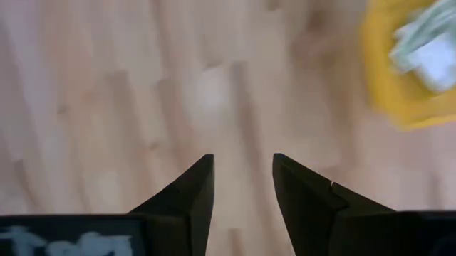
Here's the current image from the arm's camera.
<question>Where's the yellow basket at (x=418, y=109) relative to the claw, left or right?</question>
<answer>Right.</answer>
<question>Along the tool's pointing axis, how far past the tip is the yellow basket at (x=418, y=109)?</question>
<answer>Roughly 0.105 meters.</answer>
